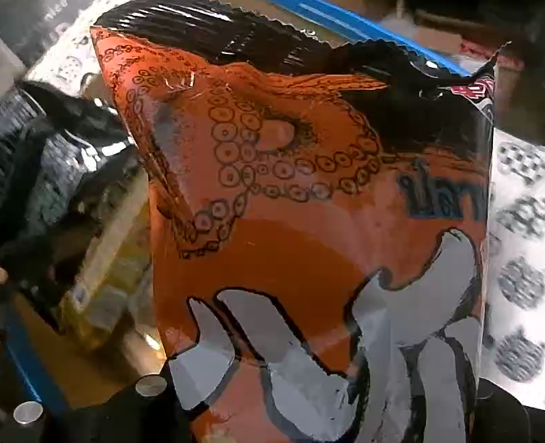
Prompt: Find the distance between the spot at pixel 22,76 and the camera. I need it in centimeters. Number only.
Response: 48

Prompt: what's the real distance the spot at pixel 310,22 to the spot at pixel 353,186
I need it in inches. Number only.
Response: 9

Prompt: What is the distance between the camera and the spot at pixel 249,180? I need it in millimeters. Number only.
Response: 70

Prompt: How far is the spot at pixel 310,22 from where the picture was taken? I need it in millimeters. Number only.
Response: 269

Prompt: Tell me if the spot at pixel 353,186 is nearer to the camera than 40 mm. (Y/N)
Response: N.

